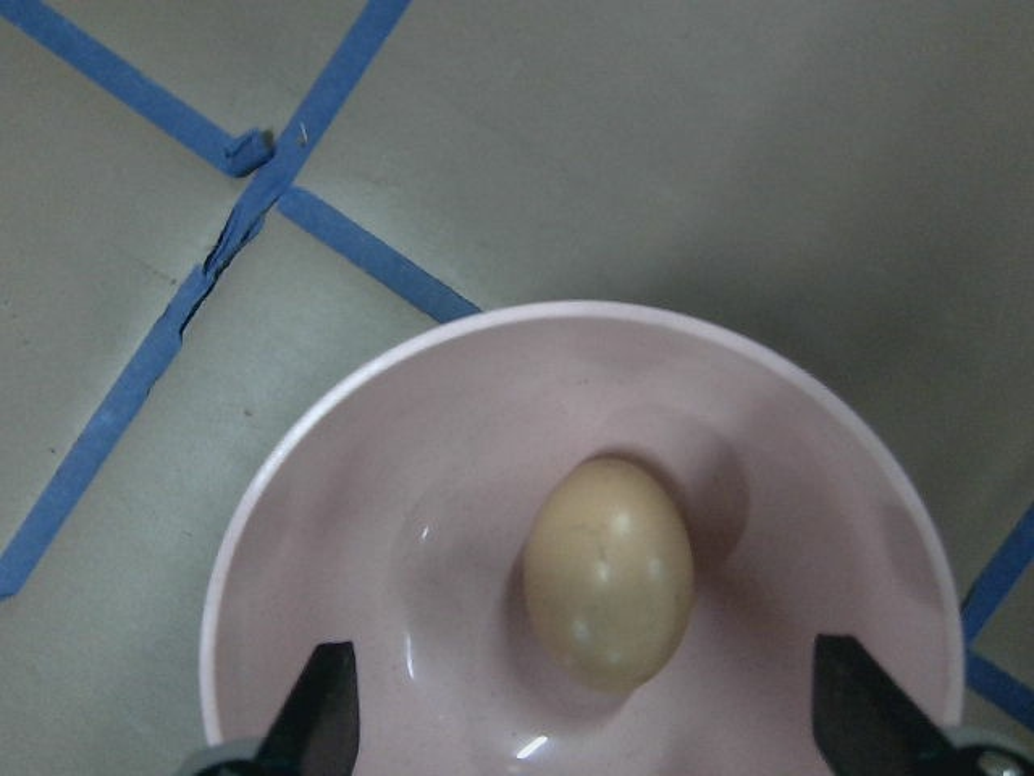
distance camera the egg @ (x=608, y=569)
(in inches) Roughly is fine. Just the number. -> 7
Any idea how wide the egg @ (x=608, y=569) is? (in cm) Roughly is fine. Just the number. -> 4
